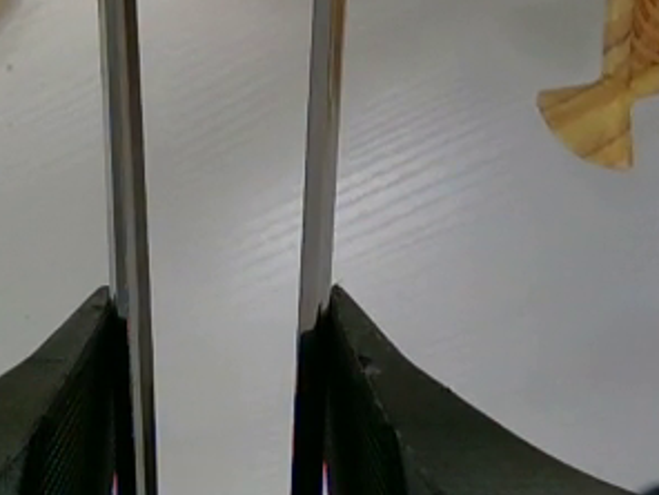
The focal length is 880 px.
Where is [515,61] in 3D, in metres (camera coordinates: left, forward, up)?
(-0.060, 0.288, 0.061)

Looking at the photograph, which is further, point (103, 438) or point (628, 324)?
point (628, 324)

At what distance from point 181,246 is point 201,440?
0.270 ft

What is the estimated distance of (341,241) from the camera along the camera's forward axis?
1.030 feet

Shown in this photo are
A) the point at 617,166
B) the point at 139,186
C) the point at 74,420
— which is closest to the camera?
the point at 74,420

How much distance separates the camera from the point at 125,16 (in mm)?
285

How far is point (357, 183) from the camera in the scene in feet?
1.003

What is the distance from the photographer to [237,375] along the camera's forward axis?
13.23 inches

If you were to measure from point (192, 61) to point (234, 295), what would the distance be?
0.088m

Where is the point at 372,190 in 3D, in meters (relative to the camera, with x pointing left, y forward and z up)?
(-0.014, 0.306, 0.020)

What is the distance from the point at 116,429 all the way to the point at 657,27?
0.195 m

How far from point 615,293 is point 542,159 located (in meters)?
0.056

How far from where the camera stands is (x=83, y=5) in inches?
11.24

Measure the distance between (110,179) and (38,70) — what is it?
0.046 meters

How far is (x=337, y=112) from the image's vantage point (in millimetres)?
296

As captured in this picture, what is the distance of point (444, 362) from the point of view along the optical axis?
1.083ft

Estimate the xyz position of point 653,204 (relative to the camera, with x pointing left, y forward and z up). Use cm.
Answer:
(-10.8, 30.4, 1.5)

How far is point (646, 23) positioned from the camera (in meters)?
0.247

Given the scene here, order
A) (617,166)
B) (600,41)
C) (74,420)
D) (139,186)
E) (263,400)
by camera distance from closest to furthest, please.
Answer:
(74,420), (617,166), (600,41), (139,186), (263,400)

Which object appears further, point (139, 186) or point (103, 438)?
point (139, 186)

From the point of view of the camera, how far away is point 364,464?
98 mm

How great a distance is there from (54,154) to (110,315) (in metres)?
0.199

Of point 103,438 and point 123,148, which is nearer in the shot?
point 103,438
